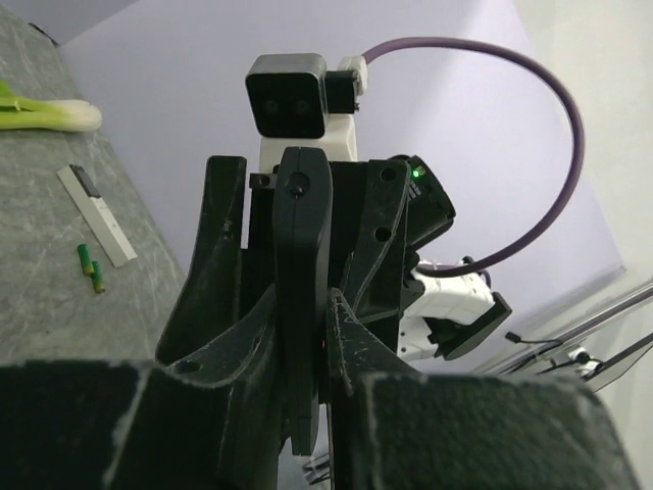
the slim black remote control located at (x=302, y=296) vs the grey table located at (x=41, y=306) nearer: the slim black remote control
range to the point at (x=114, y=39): 0.801 m
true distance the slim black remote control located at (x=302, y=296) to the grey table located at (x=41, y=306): 0.408 m
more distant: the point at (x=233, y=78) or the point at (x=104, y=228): the point at (x=233, y=78)
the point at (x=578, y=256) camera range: 0.881 m
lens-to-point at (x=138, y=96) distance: 0.806 m
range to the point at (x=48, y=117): 0.537 m
